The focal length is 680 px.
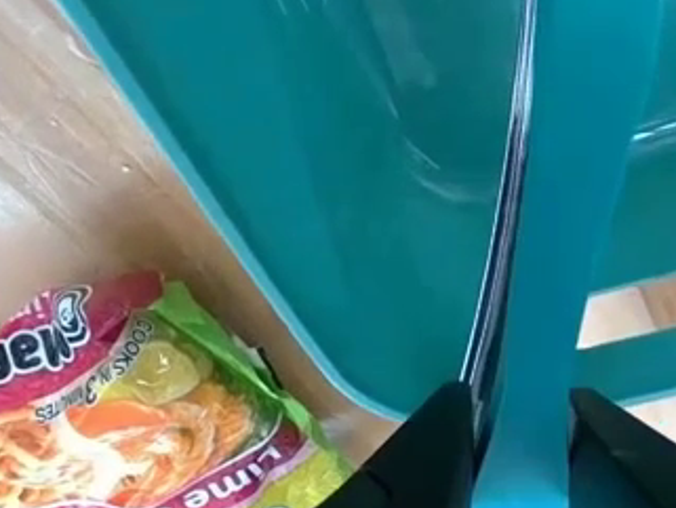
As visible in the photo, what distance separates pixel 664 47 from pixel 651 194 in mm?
30

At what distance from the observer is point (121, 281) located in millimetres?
162

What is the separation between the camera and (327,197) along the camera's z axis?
0.120 meters

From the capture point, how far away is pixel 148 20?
0.085m

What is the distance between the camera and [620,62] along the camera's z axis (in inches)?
2.42

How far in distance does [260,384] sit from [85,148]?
6.7cm

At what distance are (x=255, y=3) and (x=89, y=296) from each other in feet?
0.264

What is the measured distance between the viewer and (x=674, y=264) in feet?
0.417

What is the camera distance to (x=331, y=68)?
132 mm

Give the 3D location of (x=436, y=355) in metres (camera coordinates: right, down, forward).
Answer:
(0.019, 0.019, 0.126)

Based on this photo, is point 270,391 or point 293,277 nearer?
point 293,277

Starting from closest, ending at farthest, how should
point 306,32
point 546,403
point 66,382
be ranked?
point 546,403
point 306,32
point 66,382

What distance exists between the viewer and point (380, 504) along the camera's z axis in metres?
0.066

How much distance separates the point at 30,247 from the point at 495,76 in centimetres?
11.8

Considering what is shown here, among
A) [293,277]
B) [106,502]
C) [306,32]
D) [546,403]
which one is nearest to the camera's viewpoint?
[546,403]

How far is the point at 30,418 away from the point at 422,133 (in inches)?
4.23

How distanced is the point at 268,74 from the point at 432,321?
0.176ft

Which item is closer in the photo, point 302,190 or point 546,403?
point 546,403

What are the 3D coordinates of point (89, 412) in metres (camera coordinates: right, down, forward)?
(-0.054, 0.035, 0.160)

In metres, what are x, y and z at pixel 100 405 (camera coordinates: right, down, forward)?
(-0.051, 0.033, 0.159)

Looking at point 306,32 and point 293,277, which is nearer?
point 293,277

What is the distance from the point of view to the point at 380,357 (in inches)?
4.73

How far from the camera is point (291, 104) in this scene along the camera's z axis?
11.5 cm
